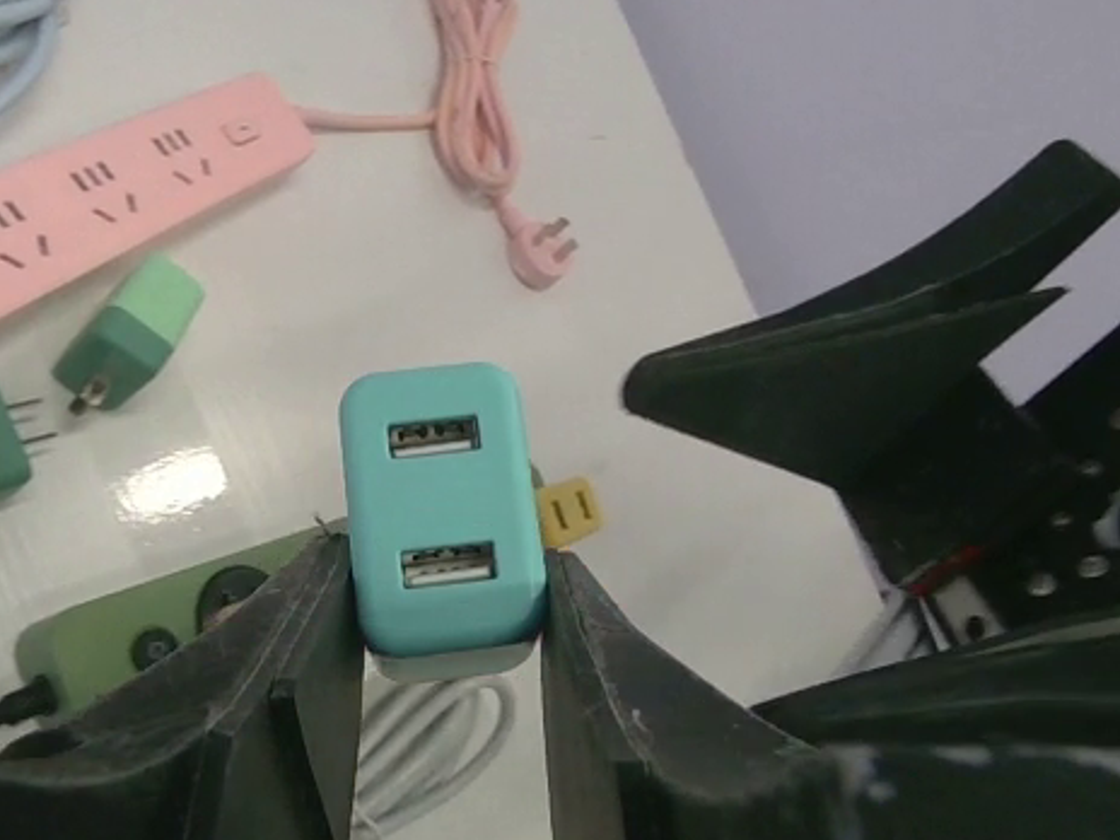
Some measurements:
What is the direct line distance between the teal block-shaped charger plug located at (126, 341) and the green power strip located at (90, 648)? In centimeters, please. 10.2cm.
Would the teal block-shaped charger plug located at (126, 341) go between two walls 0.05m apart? Yes.
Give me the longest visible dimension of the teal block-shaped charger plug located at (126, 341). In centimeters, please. 6.3cm.
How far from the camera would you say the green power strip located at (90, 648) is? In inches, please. 11.5in.
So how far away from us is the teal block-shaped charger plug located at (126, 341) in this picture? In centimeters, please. 31.8cm.
